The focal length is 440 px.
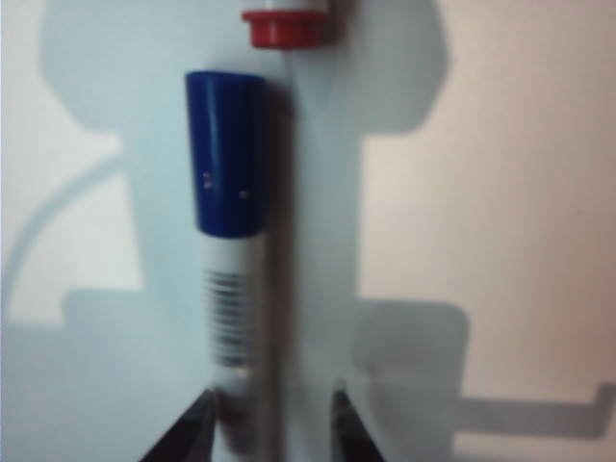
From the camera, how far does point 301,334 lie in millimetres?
114

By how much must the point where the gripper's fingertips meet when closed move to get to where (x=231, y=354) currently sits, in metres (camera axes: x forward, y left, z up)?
(0.008, 0.011, 0.009)

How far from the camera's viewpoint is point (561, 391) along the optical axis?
112mm

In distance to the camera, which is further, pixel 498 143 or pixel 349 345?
pixel 349 345

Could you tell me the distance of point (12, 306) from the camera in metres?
0.120

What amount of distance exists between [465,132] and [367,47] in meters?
0.027

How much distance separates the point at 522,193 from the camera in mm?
95

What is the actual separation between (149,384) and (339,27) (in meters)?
0.106

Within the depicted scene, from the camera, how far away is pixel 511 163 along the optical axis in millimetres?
93

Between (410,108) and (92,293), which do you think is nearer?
(410,108)

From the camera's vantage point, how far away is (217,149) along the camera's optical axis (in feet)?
0.278

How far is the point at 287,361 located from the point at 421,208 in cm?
5.4

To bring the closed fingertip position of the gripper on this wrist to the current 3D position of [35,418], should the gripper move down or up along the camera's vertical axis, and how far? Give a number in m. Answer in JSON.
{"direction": "down", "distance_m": 0.019}

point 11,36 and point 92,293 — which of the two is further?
point 92,293

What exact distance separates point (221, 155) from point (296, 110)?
19 millimetres

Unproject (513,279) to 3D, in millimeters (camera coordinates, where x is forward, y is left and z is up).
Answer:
(102, -46, -11)

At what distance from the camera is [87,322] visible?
0.391ft

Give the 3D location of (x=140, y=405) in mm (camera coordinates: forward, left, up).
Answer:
(128, 51, -51)

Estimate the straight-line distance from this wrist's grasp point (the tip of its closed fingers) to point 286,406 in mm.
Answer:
30

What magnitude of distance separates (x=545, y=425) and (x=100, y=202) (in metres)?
0.127

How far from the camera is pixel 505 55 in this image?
0.279ft

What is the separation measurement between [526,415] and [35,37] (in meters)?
0.148

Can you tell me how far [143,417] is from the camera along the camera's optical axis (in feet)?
0.426

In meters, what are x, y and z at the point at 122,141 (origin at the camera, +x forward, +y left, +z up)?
(0.099, 0.044, 0.021)

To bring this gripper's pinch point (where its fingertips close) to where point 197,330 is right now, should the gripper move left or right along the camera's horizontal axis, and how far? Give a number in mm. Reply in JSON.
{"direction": "left", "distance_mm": 22}
